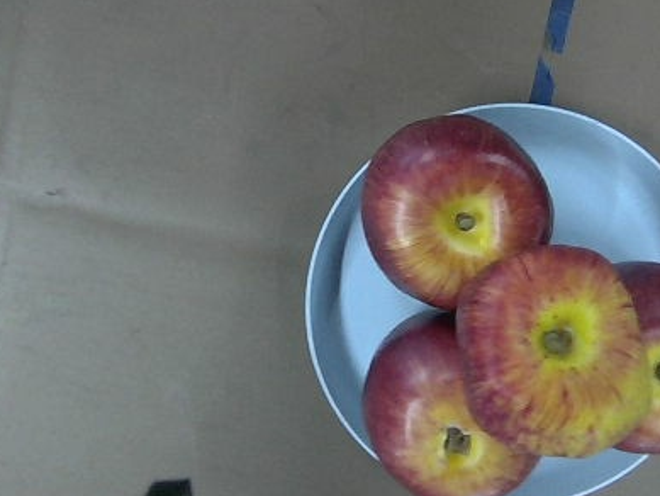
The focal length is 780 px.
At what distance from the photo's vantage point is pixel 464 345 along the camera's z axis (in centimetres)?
25.3

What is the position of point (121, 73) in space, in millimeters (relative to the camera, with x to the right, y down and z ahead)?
(-96, -80, 363)

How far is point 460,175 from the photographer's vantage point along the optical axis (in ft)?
0.945

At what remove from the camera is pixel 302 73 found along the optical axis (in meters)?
0.357

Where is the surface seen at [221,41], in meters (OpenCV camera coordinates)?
(-0.050, -0.094, 0.357)

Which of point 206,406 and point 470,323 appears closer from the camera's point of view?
point 470,323

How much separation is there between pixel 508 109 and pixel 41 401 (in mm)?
257

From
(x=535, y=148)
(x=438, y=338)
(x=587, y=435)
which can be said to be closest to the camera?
(x=587, y=435)

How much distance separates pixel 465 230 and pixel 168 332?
161 mm

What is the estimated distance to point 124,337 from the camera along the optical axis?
0.380 metres

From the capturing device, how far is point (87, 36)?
0.361 metres

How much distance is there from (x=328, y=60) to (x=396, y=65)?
0.031 meters

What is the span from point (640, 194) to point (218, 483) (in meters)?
0.239

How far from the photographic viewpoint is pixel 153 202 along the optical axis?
370 mm

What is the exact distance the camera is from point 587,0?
0.342 meters

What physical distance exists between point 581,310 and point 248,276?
17.4 centimetres

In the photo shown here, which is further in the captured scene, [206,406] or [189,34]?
[206,406]

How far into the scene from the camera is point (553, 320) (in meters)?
0.243

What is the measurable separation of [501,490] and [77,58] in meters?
0.263

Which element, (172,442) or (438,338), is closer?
(438,338)

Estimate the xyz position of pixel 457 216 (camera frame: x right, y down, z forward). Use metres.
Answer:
(0.048, -0.012, 0.291)

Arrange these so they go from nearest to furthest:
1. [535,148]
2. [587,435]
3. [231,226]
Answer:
[587,435]
[535,148]
[231,226]

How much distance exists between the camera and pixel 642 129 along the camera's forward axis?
347 mm
